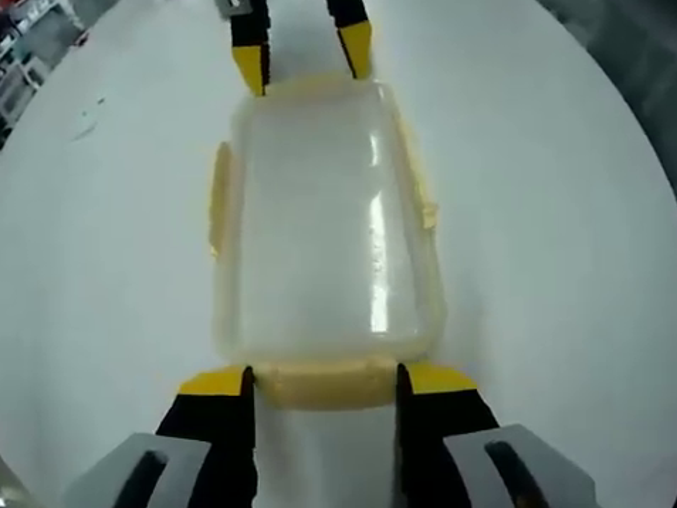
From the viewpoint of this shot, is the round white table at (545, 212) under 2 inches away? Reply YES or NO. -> NO
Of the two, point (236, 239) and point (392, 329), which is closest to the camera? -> point (392, 329)
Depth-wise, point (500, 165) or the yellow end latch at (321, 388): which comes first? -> yellow end latch at (321, 388)
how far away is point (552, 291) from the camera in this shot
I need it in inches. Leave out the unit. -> 5.1
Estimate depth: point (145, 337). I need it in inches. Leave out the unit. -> 6.1
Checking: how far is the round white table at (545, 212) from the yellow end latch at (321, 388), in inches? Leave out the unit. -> 6.0
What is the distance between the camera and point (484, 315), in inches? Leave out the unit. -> 5.3
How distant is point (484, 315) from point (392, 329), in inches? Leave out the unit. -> 1.8
